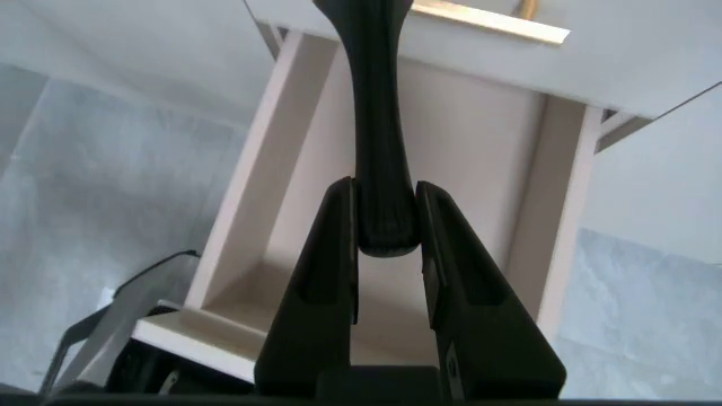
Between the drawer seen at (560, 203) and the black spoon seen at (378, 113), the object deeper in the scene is the drawer.
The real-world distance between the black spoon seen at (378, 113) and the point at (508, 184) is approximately 36.7 cm.
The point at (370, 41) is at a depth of 18.8 cm.
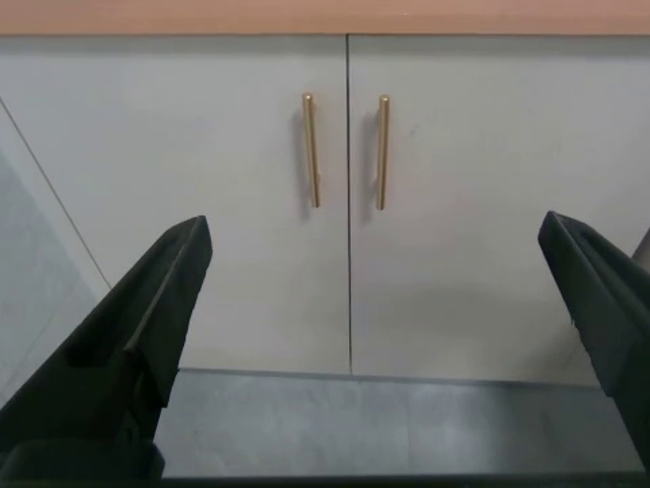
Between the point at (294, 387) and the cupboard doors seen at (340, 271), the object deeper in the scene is the point at (294, 387).
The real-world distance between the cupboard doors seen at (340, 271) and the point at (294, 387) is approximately 42.4 cm.
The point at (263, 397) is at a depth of 94.1 cm.
